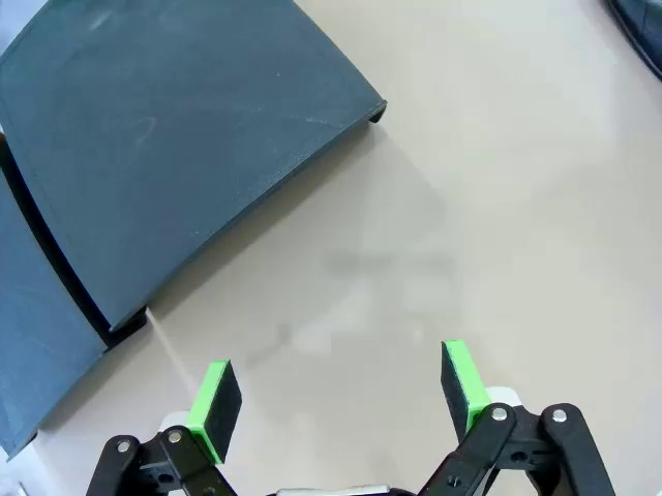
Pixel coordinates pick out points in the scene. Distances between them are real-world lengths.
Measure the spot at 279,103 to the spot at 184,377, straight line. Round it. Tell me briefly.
About 8 inches.
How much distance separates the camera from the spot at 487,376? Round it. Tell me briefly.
Somewhere near 9 inches.
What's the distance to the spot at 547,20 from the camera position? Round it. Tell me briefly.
I'd say 9 inches.
